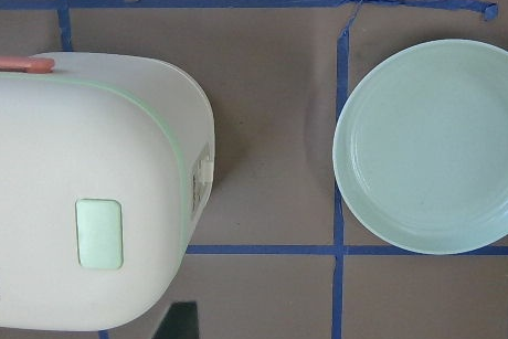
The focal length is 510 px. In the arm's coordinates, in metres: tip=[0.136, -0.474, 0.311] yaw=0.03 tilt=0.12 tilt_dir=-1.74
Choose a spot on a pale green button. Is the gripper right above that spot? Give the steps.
Pale green button: pixel (97, 215)
Going straight down, the gripper lands at: (335, 116)
Offset right in the image ≈ -0.140 m
Offset up in the image ≈ -0.021 m
Image right, in the arm's axes = (cos(yaw), sin(yaw)) = (cos(0.03), sin(0.03)) = (1.000, 0.030)
Image up, in the arm's axes = (-sin(yaw), cos(yaw)) = (-0.030, 1.000)
Move = offset right × image right + offset up × image up = -0.140 × (1.000, 0.030) + (-0.021) × (-0.030, 1.000) = (-0.139, -0.025) m
New position = tip + move = (0.136, -0.474) + (-0.139, -0.025) = (-0.003, -0.499) m
Length of the move = √((-0.139)² + (-0.025)²) = 0.141 m
Lined up (within 0.02 m)? 0.141 ≥ 0.02, so no
